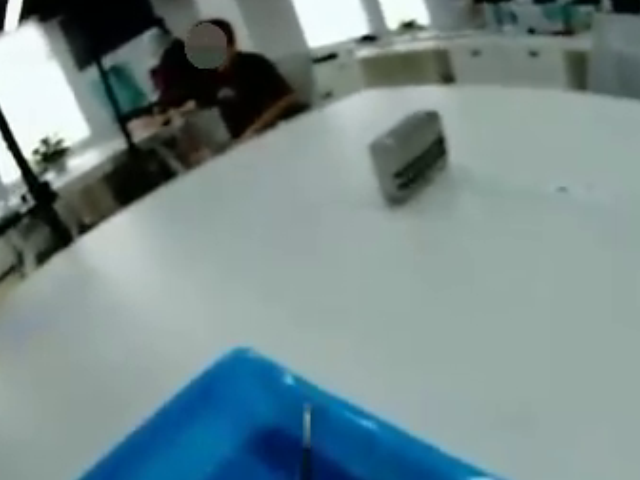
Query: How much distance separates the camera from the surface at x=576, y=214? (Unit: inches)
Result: Estimated at 12.4 inches.
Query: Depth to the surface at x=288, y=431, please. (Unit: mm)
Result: About 184 millimetres from the camera.
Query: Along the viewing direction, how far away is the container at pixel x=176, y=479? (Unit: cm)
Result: The camera is 16.0 centimetres from the container at pixel x=176, y=479.
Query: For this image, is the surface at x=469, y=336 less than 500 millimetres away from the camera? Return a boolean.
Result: true
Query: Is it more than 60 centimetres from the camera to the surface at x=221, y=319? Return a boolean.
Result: false
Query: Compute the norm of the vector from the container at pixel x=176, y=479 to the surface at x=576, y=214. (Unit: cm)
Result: About 36.7 centimetres.
